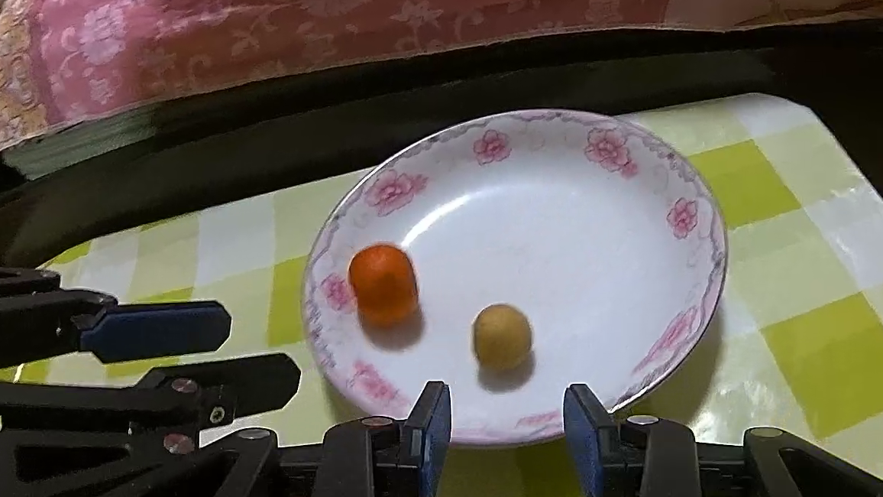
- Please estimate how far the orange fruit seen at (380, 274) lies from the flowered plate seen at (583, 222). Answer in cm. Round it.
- 10 cm or so.
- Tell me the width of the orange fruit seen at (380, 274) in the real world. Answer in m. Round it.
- About 0.03 m.
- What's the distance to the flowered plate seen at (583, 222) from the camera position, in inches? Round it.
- I'd estimate 11 in.
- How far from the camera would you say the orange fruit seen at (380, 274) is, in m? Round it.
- 0.24 m from the camera.
